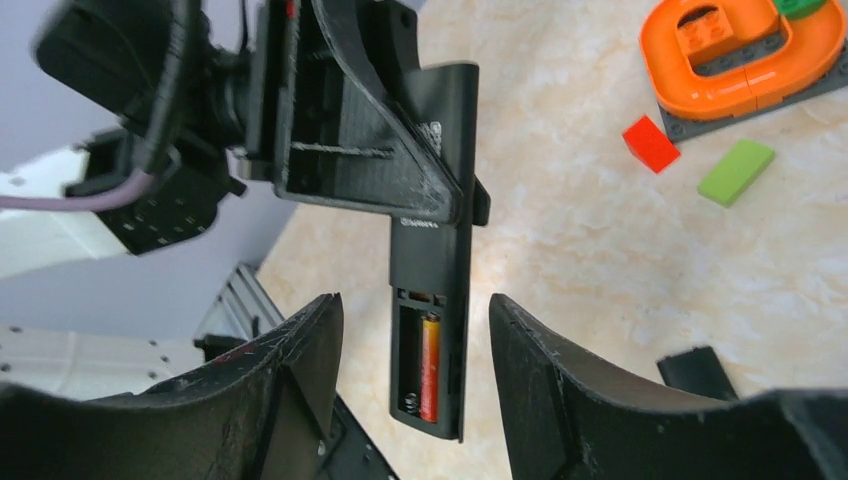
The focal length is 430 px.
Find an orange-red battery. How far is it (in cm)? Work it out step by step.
Location: (431, 319)
Opposite edges: (428, 421), (431, 313)
Apparent size = sqrt((431 - 428)**2 + (421 - 313)**2) = 108 px
Physical size ~ 4.5 cm
Depth = focal length * physical size / apparent size = 430 * 4.5 / 108 = 17.9 cm
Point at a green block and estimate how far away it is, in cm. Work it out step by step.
Location: (749, 157)
Opposite edges: (711, 199), (760, 145)
Apparent size = sqrt((760 - 711)**2 + (199 - 145)**2) = 73 px
Physical size ~ 5.3 cm
Depth = focal length * physical size / apparent size = 430 * 5.3 / 73 = 31.2 cm
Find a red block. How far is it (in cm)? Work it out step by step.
Location: (652, 147)
Opposite edges: (632, 126), (667, 164)
Apparent size = sqrt((667 - 632)**2 + (164 - 126)**2) = 52 px
Physical size ~ 4.6 cm
Depth = focal length * physical size / apparent size = 430 * 4.6 / 52 = 38.0 cm
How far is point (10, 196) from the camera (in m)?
0.24
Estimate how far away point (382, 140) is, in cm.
17.1
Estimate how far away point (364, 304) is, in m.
0.54
